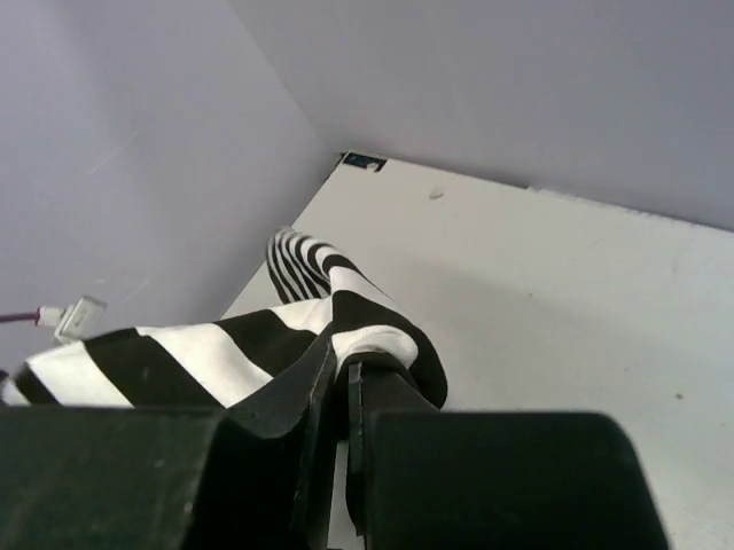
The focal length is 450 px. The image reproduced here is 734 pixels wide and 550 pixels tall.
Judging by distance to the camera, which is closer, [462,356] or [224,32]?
[462,356]

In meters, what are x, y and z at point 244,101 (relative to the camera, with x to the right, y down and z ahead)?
(-0.228, -0.336, 0.830)

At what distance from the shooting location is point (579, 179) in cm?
64.1

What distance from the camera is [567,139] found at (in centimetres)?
59.1

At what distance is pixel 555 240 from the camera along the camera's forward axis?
0.65 m

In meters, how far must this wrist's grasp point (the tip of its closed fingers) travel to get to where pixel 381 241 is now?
0.66

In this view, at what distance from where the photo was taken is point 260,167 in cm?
89.9

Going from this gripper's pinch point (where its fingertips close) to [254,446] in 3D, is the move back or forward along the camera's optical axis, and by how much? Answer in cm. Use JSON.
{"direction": "back", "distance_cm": 10.7}

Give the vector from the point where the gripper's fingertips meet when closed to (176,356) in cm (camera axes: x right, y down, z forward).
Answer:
(-6.6, 1.2, 2.0)

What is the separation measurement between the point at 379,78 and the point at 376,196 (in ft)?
0.73

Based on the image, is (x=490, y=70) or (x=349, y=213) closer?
(x=490, y=70)

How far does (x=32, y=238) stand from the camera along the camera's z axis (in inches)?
26.01

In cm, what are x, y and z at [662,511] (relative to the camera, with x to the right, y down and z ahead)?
(29.3, 22.8, 44.1)

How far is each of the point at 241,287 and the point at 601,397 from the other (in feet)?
2.32

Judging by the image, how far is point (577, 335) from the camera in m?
0.57

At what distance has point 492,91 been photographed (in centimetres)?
59.8

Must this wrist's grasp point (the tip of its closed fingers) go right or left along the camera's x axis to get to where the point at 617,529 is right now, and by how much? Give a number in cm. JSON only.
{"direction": "right", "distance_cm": 2.2}

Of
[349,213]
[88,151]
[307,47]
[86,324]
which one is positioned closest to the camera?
[86,324]

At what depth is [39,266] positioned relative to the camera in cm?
67.8

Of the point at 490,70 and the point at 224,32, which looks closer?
the point at 490,70

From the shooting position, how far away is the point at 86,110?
656mm

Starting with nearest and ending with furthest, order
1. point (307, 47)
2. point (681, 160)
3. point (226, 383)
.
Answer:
point (226, 383) → point (681, 160) → point (307, 47)

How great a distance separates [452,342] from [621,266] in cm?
24.3

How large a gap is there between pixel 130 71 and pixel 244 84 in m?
0.20

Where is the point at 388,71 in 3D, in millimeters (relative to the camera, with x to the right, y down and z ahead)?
(32, -323, 686)

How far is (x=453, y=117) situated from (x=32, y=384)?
2.137ft

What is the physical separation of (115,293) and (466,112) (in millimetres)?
654
